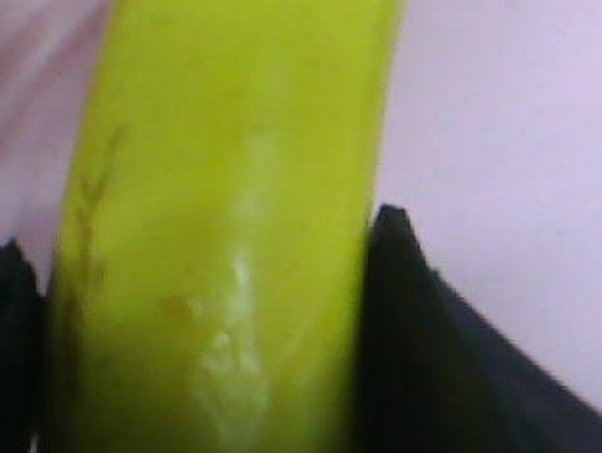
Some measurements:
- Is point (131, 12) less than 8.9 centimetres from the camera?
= no
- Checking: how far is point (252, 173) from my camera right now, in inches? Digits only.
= 4.1
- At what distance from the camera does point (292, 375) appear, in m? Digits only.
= 0.105
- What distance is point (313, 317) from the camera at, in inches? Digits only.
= 4.2
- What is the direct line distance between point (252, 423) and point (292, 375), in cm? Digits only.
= 0.7
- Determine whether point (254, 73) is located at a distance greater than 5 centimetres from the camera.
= yes
